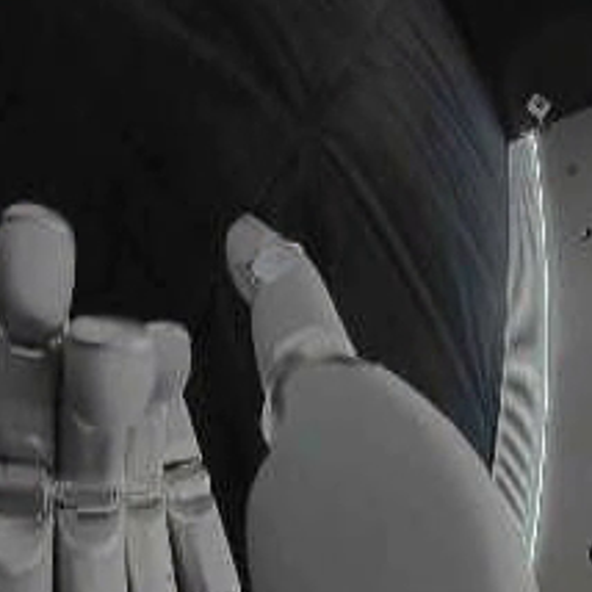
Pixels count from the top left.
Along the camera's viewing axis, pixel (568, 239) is 6.6 ft out.
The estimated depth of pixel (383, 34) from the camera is 5.0 ft.
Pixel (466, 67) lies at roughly 7.7 ft from the camera.
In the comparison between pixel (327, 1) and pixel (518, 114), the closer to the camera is pixel (327, 1).
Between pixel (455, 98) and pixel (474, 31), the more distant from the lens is pixel (474, 31).
